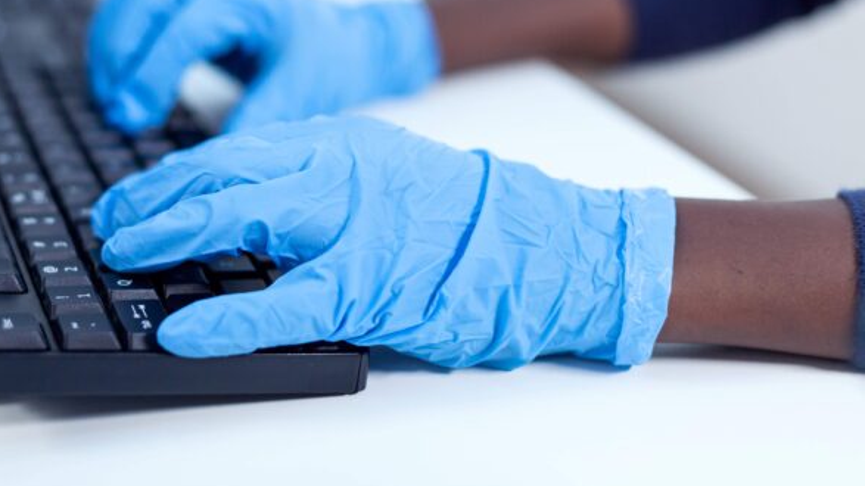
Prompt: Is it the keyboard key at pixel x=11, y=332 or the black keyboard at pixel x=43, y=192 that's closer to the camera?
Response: the keyboard key

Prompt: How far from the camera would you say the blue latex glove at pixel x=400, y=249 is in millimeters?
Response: around 597mm

